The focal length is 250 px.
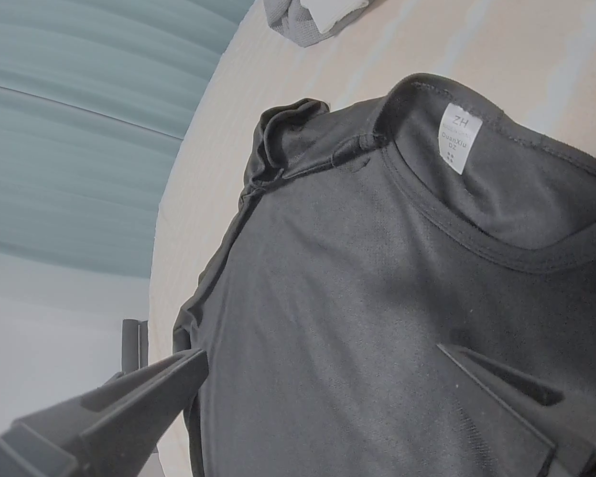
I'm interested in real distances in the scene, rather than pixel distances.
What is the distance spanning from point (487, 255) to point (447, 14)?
6.54 inches

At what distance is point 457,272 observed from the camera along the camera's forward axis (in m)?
0.10

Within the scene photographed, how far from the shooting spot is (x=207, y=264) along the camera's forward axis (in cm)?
36.7

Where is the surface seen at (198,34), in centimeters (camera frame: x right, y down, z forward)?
(-54.7, -107.0, 102.7)

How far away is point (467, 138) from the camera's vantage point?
3.98 inches

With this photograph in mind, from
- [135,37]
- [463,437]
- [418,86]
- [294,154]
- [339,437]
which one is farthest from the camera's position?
[135,37]

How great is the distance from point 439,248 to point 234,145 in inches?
14.95

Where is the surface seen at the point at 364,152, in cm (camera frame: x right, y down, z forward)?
(4.5, -5.9, 16.0)

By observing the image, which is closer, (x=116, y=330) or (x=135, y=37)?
(x=135, y=37)

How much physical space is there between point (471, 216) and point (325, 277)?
0.10 meters

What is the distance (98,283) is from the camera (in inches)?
80.38

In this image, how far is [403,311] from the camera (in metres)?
0.12

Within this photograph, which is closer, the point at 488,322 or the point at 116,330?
the point at 488,322

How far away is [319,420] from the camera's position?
0.507 ft

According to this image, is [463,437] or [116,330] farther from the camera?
[116,330]

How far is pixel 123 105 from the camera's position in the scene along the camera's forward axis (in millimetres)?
1173

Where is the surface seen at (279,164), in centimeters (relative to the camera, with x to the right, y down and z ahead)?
(-1.8, -6.8, 22.3)

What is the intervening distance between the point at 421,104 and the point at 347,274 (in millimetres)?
114

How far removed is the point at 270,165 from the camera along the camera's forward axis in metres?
0.22

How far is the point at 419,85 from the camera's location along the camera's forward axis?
4.41 inches

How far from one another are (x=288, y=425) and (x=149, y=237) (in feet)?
7.38

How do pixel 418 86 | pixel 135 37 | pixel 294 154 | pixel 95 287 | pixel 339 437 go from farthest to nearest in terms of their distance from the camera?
pixel 95 287, pixel 135 37, pixel 294 154, pixel 339 437, pixel 418 86

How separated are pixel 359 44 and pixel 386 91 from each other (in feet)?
0.26
